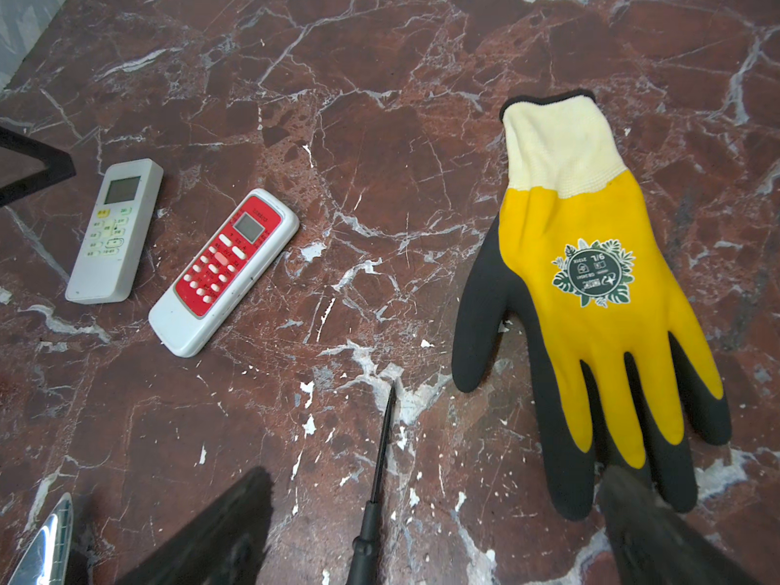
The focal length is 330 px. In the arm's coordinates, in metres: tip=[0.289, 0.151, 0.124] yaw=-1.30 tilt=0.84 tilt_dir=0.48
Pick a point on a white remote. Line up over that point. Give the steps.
White remote: pixel (114, 240)
Where the gripper would land: (471, 452)
Offset right in the picture ≈ -0.304 m
Offset up in the picture ≈ 0.161 m
Picture right, in the arm's axes = (cos(yaw), sin(yaw)) = (cos(-1.30), sin(-1.30)) = (0.267, -0.964)
Picture up, in the arm's axes = (-sin(yaw), cos(yaw)) = (0.964, 0.267)
Move = offset right × picture right + offset up × picture up = -0.304 × (0.267, -0.964) + 0.161 × (0.964, 0.267) = (0.074, 0.336) m
New position = tip + move = (0.289, 0.151) + (0.074, 0.336) = (0.363, 0.487) m
Length of the move = √(0.074² + 0.336²) = 0.344 m
Lined up before the move (within 0.02 m)? 0.344 ≥ 0.02, so no
